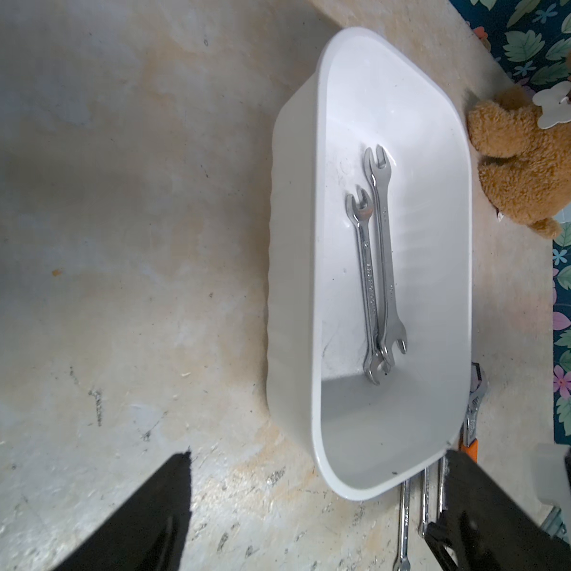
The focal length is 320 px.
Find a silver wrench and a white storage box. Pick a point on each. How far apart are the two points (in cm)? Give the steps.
Silver wrench: at (392, 331), depth ≈ 26.8 cm
White storage box: at (373, 433), depth ≈ 22.8 cm
Offset in the image plane ≈ 6.6 cm
Depth offset = 26.8 - 22.8 = 4.0 cm
Total distance = √(offset in the image plane² + depth offset²) = √(6.6² + 4.0²) = 7.7 cm
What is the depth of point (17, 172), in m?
0.132
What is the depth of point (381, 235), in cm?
26.7
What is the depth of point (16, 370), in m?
0.130
